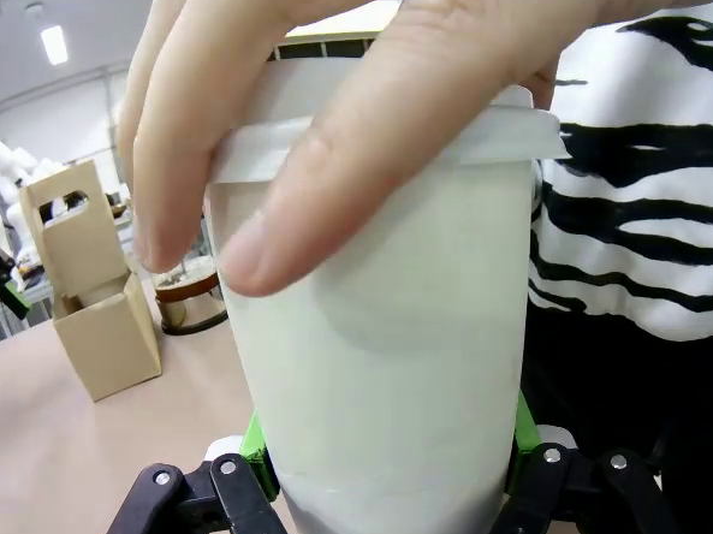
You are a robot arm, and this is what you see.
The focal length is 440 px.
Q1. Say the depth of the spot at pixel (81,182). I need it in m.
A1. 0.393 m.

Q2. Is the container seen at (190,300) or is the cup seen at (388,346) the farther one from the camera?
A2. The container.

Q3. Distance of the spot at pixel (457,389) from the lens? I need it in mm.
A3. 79 mm.

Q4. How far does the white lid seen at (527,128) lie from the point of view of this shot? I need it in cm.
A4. 6.7 cm.

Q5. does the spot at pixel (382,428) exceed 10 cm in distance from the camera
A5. Nope.

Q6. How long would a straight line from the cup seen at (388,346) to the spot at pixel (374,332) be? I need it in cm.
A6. 0.4 cm.

